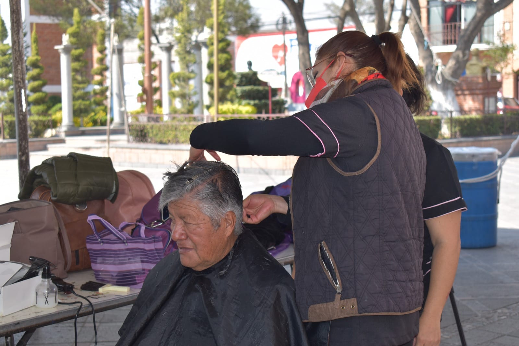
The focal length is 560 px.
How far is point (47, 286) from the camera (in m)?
2.201
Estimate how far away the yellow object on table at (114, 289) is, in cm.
243.6
